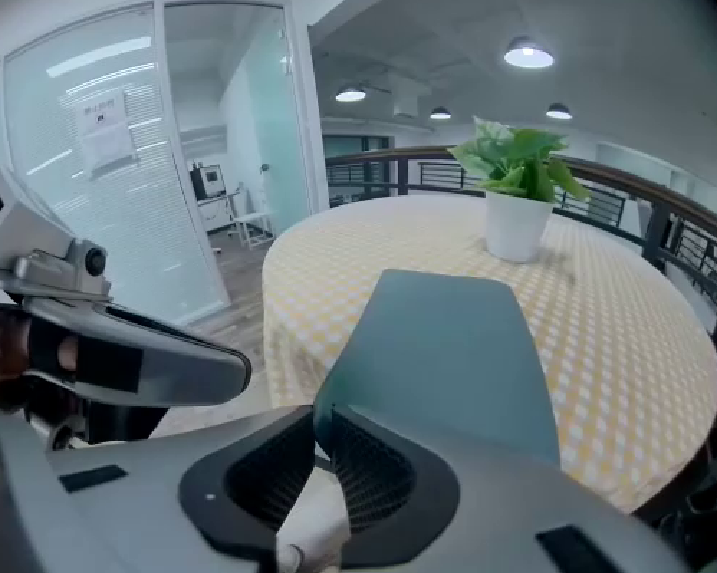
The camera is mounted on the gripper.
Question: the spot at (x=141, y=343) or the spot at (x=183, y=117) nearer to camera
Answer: the spot at (x=141, y=343)

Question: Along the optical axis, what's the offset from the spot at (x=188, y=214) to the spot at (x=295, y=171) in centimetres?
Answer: approx. 57 centimeters

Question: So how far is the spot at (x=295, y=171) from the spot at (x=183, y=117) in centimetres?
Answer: approx. 293 centimeters

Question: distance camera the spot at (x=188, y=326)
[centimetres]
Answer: approx. 132 centimeters

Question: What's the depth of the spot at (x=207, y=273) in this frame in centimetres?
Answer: approx. 135 centimeters

